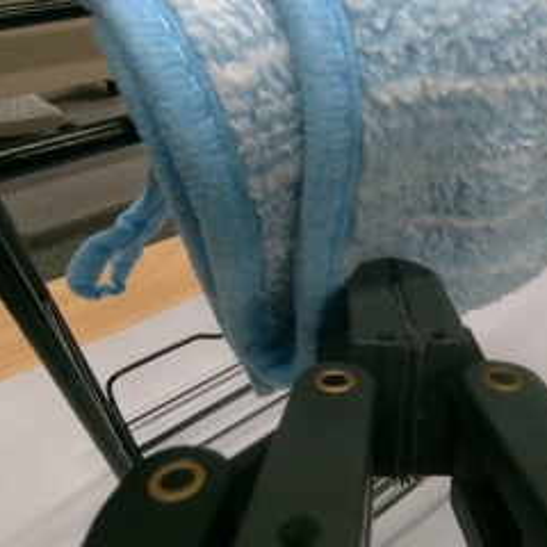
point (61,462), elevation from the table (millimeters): 0
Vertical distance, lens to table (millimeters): 296
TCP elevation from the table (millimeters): 213
